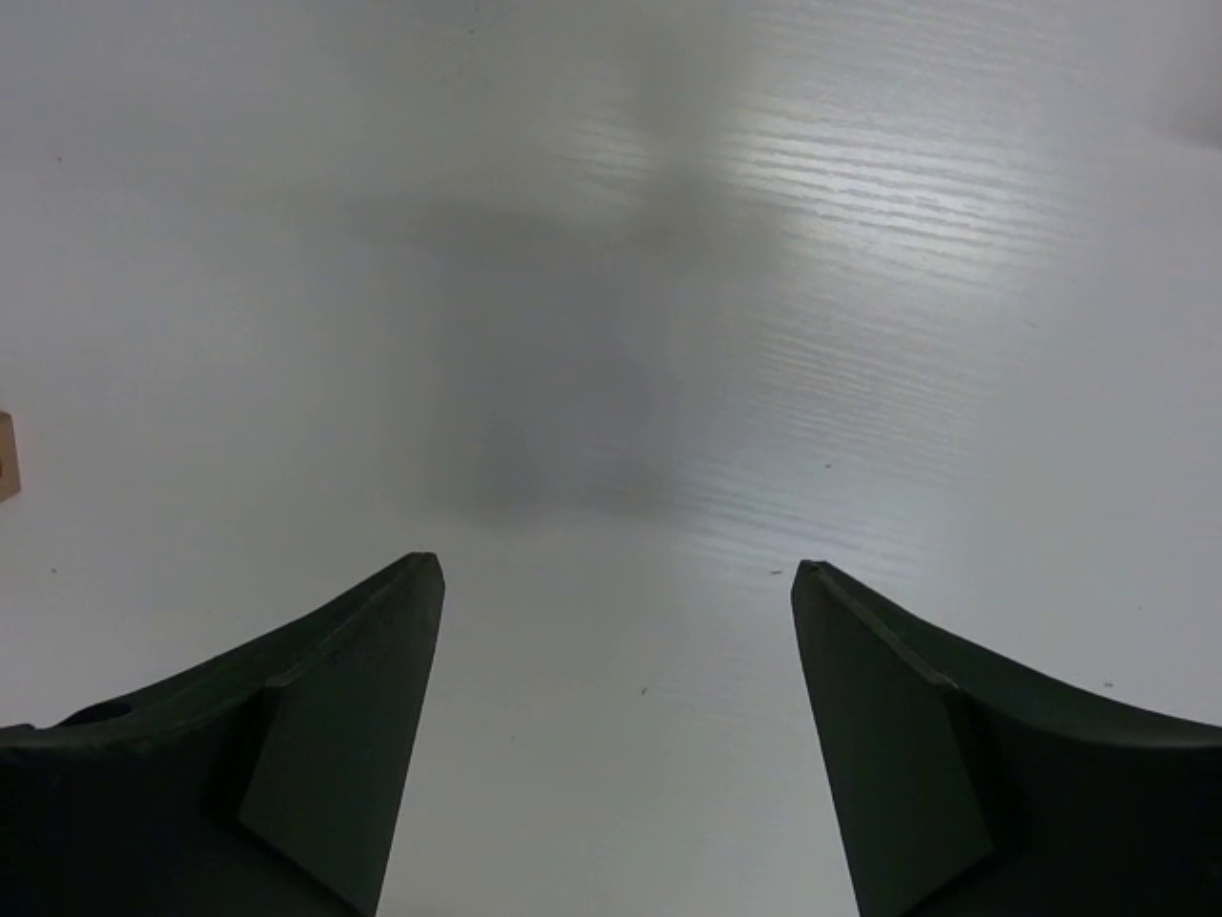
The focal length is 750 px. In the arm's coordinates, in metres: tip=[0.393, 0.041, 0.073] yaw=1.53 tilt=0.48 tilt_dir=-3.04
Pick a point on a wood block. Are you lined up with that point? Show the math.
Wood block: at (10, 478)
Going straight down, the gripper lands at: (634, 434)
Gap right in the picture ≈ -0.210 m
Gap up in the picture ≈ -0.020 m
Picture right, in the arm's axes = (cos(yaw), sin(yaw)) = (cos(1.53), sin(1.53)) = (0.041, 0.999)
Picture up, in the arm's axes = (-sin(yaw), cos(yaw)) = (-0.999, 0.041)
Move = gap right * picture right + gap up * picture up = -0.210 * (0.041, 0.999) + (-0.020) * (-0.999, 0.041) = (0.011, -0.211) m
Target = tip + move = (0.393, 0.041) + (0.011, -0.211) = (0.404, -0.170) m
Distance to move = sqrt(0.011^2 + (-0.211)^2) = 0.211 m
Lined up (within 0.02 m)? 0.211 >= 0.02, so no
